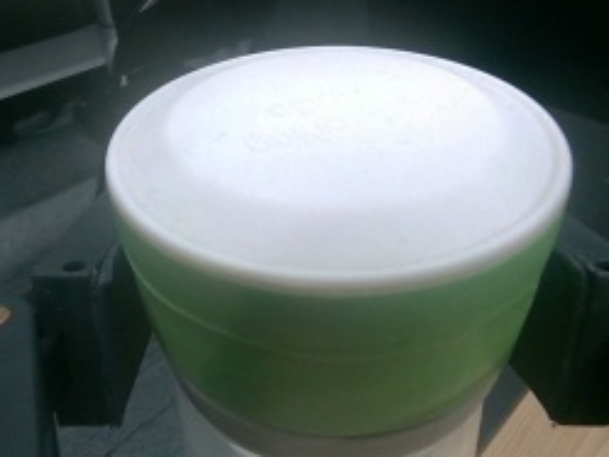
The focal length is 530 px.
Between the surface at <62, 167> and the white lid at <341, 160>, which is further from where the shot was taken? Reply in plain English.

The surface at <62, 167>, by depth.

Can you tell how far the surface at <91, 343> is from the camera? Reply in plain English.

Somewhere near 7.5 centimeters.

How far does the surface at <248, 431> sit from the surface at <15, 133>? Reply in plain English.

I get 218.7 centimeters.

